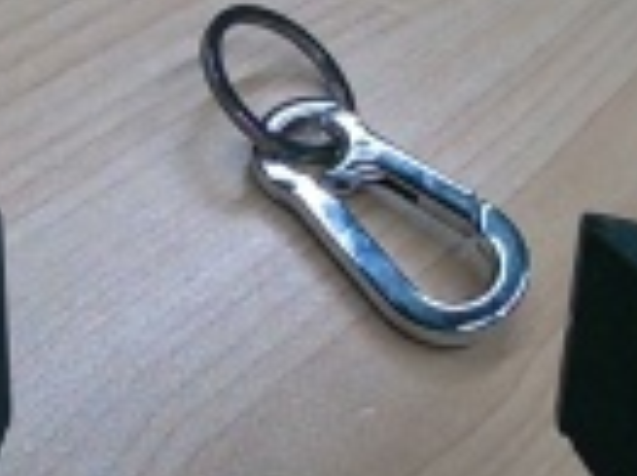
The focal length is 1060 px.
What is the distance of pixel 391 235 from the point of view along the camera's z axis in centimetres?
16.6

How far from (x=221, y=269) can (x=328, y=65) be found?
0.045 meters

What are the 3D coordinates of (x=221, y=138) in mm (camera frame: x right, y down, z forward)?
(-16, -16, 171)

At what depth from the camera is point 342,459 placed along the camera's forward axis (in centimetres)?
14.2

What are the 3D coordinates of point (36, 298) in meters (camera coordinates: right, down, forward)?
(-0.040, 0.009, 0.146)

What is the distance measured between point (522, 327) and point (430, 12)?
6.8 cm

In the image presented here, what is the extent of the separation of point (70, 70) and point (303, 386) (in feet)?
0.222

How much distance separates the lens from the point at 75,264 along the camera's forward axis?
0.151 meters

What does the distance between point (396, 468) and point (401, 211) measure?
0.044 m

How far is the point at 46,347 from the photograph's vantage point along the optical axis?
142mm

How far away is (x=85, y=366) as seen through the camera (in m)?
0.142

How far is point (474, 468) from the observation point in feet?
0.477

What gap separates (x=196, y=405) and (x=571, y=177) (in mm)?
78

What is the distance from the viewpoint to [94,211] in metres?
0.157

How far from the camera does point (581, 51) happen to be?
202mm

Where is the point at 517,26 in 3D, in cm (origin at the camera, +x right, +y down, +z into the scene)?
(3.6, -3.9, 20.2)

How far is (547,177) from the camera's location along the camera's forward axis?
0.593 ft
